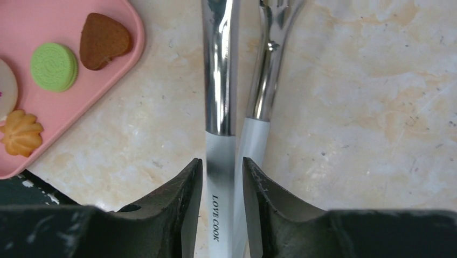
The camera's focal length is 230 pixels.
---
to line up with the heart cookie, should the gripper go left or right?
left
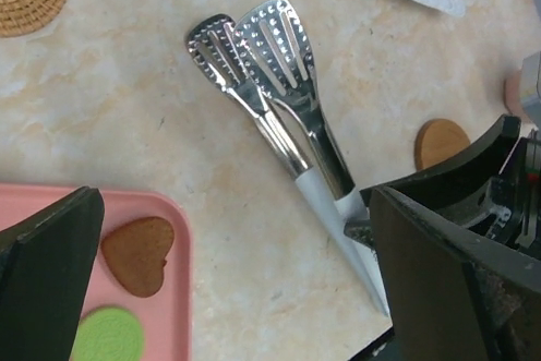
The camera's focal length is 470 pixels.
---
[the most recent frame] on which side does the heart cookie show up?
left
